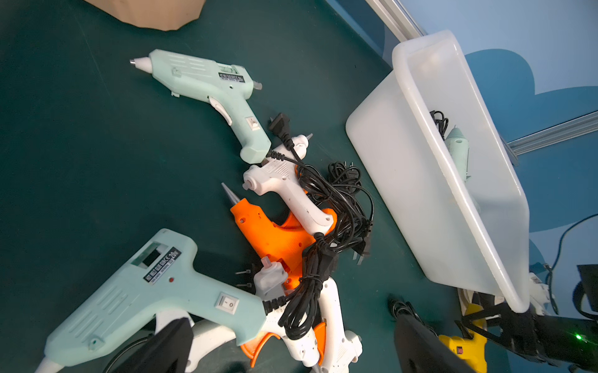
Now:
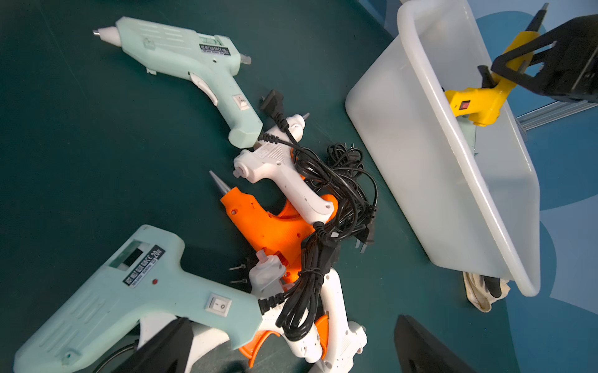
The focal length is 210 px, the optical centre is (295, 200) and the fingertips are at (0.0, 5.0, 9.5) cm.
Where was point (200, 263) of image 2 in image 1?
[210, 266]
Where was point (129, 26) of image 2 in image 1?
[160, 57]
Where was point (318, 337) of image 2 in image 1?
[316, 342]
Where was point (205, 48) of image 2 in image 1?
[223, 76]
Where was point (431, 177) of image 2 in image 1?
[424, 196]
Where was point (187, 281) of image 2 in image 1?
[199, 281]
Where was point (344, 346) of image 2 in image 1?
[341, 353]
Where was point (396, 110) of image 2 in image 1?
[392, 135]
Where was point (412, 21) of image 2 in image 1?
[405, 60]
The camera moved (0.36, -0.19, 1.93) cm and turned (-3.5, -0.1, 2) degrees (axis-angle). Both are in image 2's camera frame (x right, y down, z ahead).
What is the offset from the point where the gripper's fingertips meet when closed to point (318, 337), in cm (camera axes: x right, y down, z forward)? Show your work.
Same point in image 1: (316, 342)
Lens distortion: small
Without the rotation = (316, 342) rotated by (3.5, 0.1, -2) degrees = (320, 323)
Disparity in y = 323 - 337 = -14 px
Pixels from centre = 323 - 200 = 123 px
Depth = (focal length * move down - pixels from centre * move ahead) / disparity = (210 * (-0.19) - 123 * 1.93) / (-14) = (-39.9 - 237.39) / (-14) = -277.29 / (-14) = 19.8 cm
Right of the camera ≈ 2.2 cm
Down from the camera ≈ 12.0 cm
Offset = (right, down, depth) - fingertips = (2.2, 12.0, 19.8) - (0.0, 5.0, 9.5) = (2.2, 7.0, 10.3) cm
Between the fingers? no
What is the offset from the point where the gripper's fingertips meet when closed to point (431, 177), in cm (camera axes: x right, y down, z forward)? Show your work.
Same point in image 1: (424, 196)
Lens distortion: small
Without the rotation = (424, 196) rotated by (3.5, 0.1, -2) degrees = (425, 179)
Disparity in x = 425 - 431 = -6 px, too small to triangulate
Estimated depth ≈ 27.8 cm
Right of the camera ≈ 18.1 cm
Down from the camera ≈ -2.9 cm
Offset = (right, down, depth) - fingertips = (18.1, -2.9, 27.8) - (0.0, 5.0, 9.5) = (18.1, -7.9, 18.3) cm
Between the fingers? no
